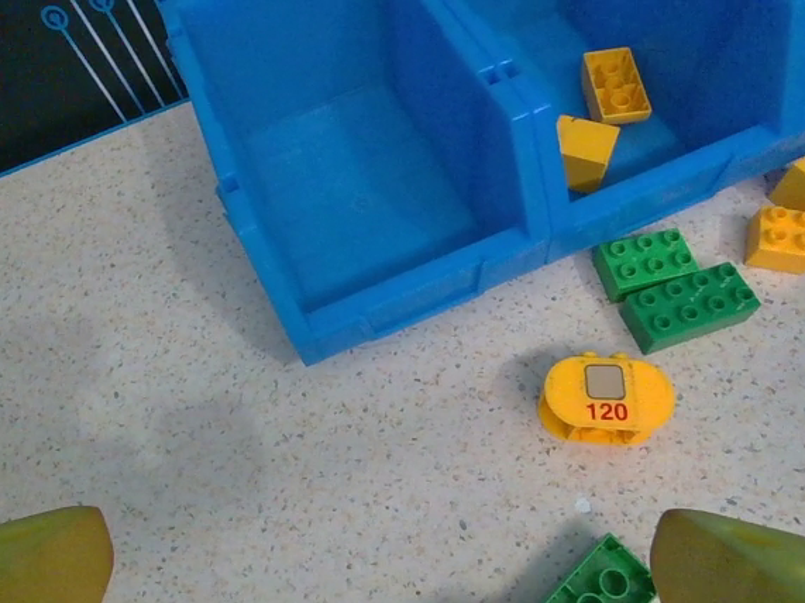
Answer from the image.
Determine the physical width of the green brick at 684,309. Report lengths in cm. Round it. Don't use digits.
three centimetres
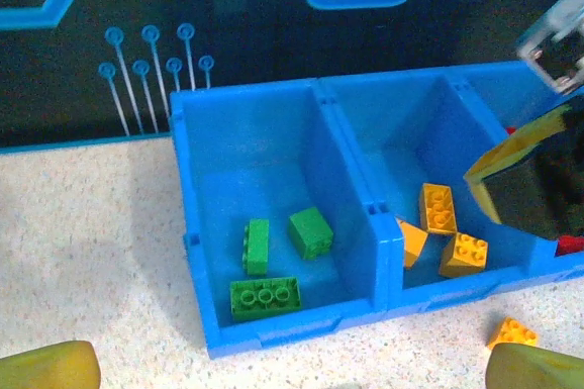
Determine the physical width of the yellow brick at 436,197. Report lengths in cm. Round it. Don't use digits.
four centimetres
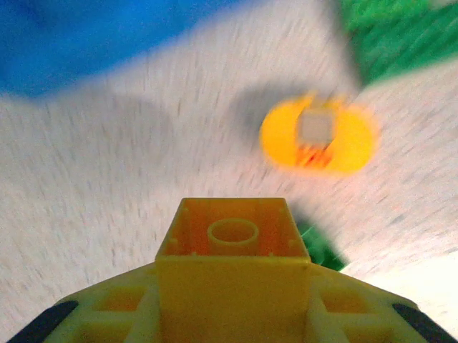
Determine the physical width of the rounded yellow lego at 328,136. Report lengths in cm. Round it. Don't use digits.
four centimetres
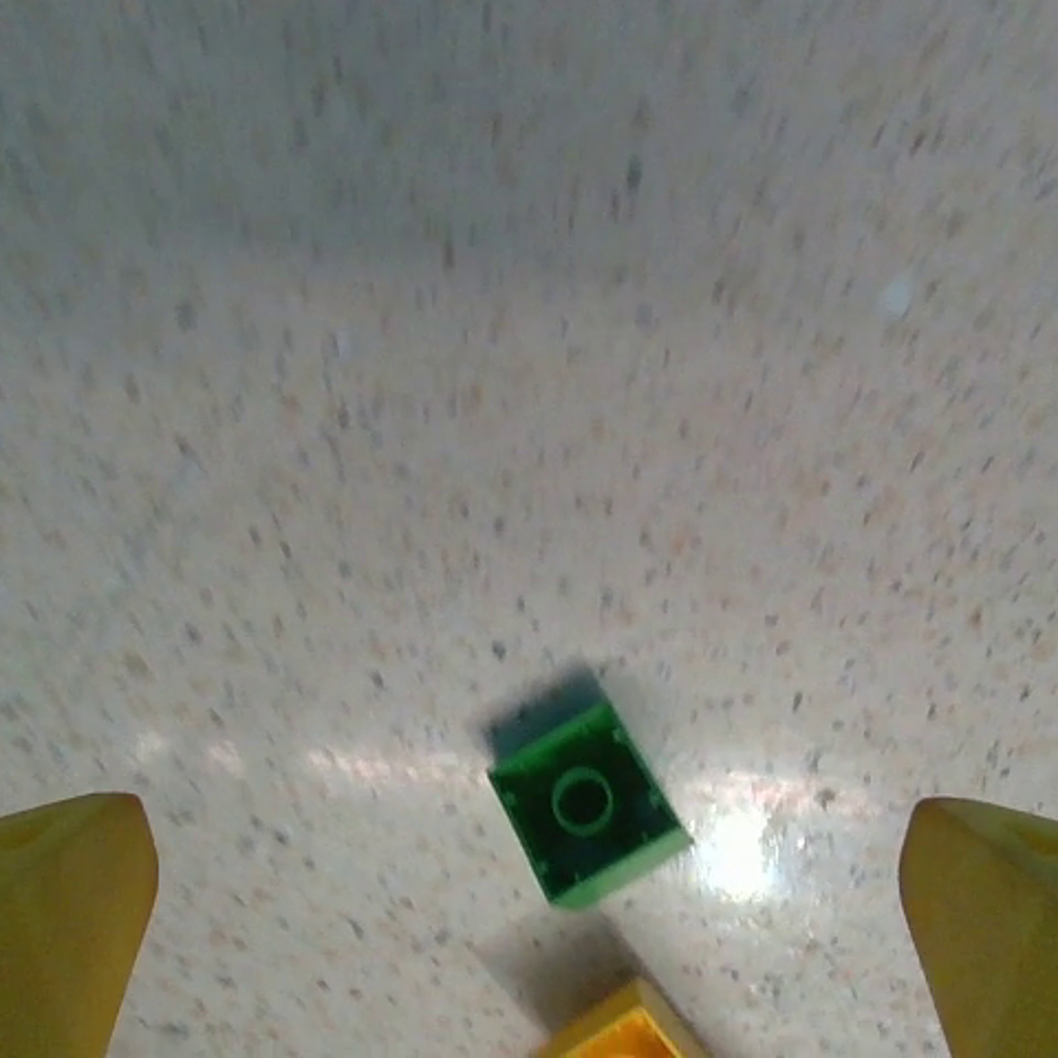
Determine the physical width of the small green lego at 591,816. Report lengths in cm. Round it. Don't use digits.
three centimetres
